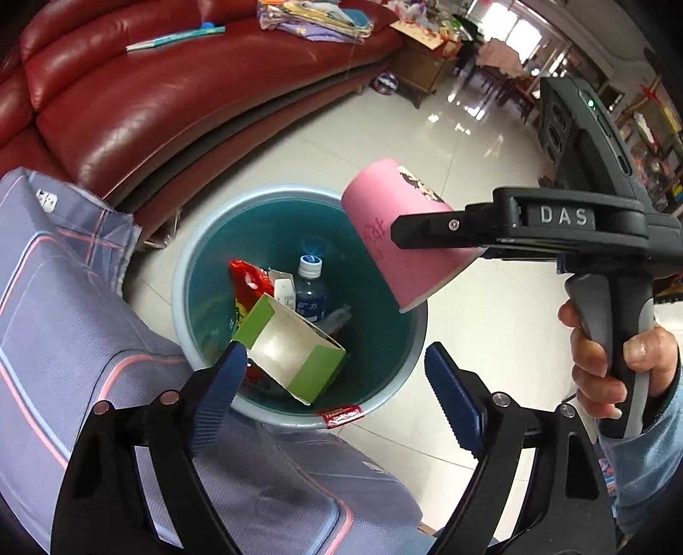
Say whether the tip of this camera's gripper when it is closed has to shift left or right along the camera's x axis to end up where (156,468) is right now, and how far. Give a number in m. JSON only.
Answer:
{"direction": "left", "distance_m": 0.043}

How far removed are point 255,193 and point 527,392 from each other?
3.596 ft

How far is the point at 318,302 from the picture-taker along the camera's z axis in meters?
0.356

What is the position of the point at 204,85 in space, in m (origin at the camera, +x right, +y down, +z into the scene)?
(-0.264, -0.393, 0.381)

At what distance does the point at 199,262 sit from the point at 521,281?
4.054ft

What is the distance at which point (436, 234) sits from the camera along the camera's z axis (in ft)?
0.393

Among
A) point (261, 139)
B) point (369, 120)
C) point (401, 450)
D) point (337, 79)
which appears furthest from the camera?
point (369, 120)

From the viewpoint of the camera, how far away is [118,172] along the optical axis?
296 millimetres

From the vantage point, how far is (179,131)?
0.376 m

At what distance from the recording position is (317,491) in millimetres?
131

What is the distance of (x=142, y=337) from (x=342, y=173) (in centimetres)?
89.1

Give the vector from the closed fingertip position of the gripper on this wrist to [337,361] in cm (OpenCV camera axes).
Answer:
(0.3, 3.6, 8.7)

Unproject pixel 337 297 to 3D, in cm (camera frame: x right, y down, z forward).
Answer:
(0.6, 2.8, 38.3)

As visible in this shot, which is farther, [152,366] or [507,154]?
[507,154]

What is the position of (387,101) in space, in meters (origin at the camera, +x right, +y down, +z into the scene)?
(0.342, -1.123, 1.376)

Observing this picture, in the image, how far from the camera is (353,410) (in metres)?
0.183

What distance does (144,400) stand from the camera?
0.104 meters

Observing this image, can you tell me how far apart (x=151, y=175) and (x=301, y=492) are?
1.803 ft

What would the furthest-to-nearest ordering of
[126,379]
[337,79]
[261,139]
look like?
1. [337,79]
2. [261,139]
3. [126,379]

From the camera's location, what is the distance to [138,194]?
15.47 inches

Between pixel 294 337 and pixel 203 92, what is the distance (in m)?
0.507

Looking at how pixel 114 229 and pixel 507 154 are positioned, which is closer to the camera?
pixel 114 229

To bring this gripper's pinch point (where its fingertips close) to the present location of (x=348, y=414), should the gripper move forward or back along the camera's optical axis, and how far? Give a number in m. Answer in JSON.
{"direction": "forward", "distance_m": 0.050}

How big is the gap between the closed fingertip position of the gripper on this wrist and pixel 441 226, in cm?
8.0

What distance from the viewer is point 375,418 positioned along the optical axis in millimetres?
594

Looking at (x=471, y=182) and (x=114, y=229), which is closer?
(x=114, y=229)

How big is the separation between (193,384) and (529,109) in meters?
4.966
